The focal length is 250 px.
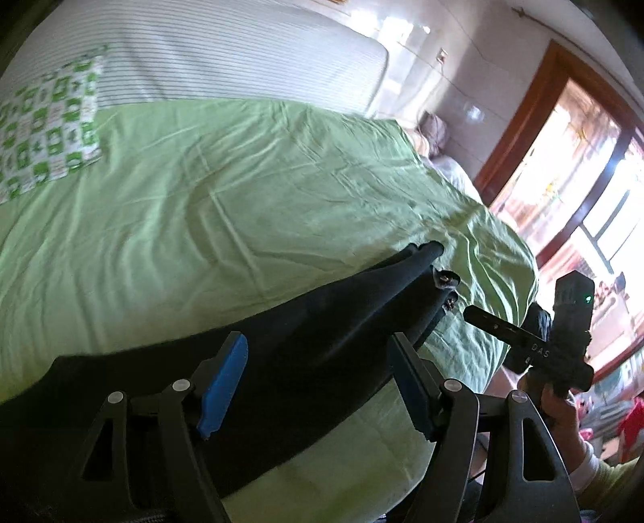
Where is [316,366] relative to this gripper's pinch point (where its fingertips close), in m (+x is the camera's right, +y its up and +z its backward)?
(0.000, -0.048, -0.067)

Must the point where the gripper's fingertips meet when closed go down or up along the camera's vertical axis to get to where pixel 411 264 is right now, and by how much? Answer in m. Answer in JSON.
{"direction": "up", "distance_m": 0.039}

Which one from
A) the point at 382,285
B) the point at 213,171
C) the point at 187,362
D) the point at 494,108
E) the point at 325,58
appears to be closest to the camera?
the point at 187,362

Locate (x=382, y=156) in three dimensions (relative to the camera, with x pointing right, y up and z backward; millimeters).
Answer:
(159, 269, -536)

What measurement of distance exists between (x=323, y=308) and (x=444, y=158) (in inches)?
58.83

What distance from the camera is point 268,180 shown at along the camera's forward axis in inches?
13.84

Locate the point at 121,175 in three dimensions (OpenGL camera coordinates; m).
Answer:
(-0.295, 0.140, -0.266)

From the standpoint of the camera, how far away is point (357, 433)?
178mm

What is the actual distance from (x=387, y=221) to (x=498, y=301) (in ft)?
0.78

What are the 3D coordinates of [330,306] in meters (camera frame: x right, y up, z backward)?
(0.013, -0.034, -0.221)

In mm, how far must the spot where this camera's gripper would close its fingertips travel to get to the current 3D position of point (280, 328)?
79

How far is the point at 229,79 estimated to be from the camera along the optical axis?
0.39 meters

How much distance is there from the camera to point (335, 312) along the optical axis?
219 millimetres

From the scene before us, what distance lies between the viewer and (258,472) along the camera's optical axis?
135 millimetres

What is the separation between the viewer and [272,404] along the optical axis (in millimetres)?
170

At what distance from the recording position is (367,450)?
0.557 ft

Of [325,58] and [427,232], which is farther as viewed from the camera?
[325,58]

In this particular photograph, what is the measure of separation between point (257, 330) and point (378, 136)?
1.996 ft

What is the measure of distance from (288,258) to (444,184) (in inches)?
20.13

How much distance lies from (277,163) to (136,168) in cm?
23.7

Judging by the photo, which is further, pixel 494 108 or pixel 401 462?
pixel 494 108

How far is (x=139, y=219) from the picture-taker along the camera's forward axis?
245 mm

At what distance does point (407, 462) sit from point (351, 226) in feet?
0.97

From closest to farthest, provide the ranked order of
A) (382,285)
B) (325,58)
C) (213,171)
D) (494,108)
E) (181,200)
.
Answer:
(382,285), (181,200), (213,171), (325,58), (494,108)

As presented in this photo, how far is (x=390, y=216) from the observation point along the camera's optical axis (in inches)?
15.01

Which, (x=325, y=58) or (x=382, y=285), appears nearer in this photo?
(x=382, y=285)

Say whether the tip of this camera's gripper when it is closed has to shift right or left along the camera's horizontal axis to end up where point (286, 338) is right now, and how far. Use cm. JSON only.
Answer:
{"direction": "left", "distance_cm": 2.5}
